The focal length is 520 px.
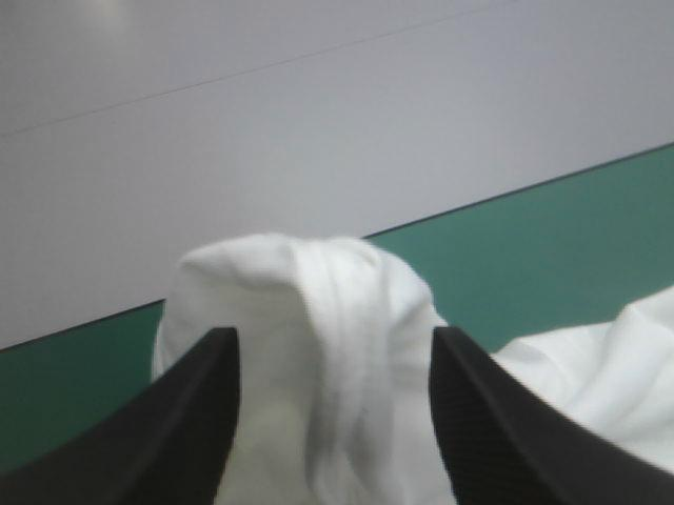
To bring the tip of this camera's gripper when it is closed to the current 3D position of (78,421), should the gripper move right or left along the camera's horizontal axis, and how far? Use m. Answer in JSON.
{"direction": "left", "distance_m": 0.109}

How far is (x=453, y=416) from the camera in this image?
0.10 metres

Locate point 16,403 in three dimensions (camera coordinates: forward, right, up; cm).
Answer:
(23.1, -13.9, -7.8)

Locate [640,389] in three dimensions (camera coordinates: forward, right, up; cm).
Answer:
(20.3, 11.9, -6.3)

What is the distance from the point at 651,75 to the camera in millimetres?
335

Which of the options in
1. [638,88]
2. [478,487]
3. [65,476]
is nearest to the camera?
[65,476]

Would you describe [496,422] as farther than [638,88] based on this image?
No

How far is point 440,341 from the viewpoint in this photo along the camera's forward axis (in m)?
0.11

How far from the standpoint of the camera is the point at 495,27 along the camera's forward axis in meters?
0.40

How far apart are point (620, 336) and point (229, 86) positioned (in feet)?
0.97

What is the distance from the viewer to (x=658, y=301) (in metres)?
0.23

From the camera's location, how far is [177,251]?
0.28m

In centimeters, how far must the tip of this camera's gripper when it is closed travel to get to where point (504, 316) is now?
13.5

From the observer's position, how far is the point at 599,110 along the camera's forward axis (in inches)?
12.57

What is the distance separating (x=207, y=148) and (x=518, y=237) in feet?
0.65

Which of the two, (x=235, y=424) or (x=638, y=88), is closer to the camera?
(x=235, y=424)

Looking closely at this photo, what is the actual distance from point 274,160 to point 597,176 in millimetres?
184

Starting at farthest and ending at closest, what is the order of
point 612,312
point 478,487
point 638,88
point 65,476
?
point 638,88
point 612,312
point 478,487
point 65,476

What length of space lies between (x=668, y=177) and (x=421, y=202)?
128 millimetres

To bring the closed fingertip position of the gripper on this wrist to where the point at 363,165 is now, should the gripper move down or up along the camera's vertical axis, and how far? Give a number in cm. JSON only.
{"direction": "up", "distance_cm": 6.8}

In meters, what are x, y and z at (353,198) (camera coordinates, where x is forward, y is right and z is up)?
(0.292, 0.012, 0.016)

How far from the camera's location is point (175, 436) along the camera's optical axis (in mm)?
77

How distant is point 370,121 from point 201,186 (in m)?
0.12

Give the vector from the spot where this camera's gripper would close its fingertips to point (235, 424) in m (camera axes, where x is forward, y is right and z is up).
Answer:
(-0.005, -0.023, -0.012)

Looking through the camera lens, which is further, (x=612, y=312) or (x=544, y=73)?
(x=544, y=73)

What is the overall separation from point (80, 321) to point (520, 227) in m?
0.22

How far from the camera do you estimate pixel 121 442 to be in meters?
0.07
